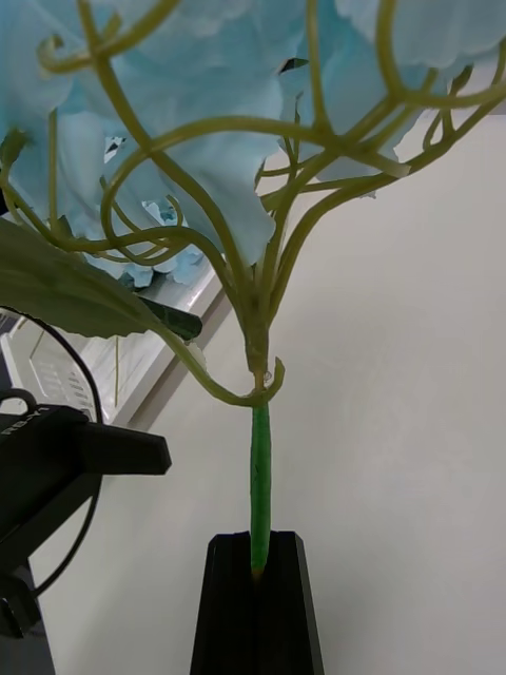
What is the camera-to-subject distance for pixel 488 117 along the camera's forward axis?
1.324 ft

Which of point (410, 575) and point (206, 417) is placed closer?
point (410, 575)

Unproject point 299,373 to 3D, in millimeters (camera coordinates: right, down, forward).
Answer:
(52, 34, 411)

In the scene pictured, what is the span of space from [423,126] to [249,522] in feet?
1.477

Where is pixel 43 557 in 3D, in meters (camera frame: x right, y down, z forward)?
(-0.268, 0.288, 0.540)

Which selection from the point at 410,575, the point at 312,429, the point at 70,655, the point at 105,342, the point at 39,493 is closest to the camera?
the point at 39,493

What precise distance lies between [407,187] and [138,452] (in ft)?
1.225

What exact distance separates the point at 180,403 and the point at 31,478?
28.6 centimetres

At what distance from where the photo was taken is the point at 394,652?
264 mm

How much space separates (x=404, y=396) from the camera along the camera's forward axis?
1.099 ft

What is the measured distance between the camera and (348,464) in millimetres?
339

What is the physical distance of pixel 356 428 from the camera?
0.348 meters

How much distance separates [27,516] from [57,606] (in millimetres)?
365

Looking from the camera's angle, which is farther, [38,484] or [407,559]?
[407,559]

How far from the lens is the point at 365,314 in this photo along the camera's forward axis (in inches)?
15.46

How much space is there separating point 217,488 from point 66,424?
0.210 m

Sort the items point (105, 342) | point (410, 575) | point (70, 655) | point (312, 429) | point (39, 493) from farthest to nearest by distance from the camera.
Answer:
point (105, 342), point (70, 655), point (312, 429), point (410, 575), point (39, 493)

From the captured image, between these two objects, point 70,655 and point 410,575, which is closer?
point 410,575

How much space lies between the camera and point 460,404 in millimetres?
306

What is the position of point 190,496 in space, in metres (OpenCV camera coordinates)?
(-0.059, 0.163, 0.429)

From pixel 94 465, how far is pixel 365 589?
20.7 cm

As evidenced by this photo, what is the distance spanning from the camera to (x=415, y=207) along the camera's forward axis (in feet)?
1.349

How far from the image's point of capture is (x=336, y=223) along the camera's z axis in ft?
1.544
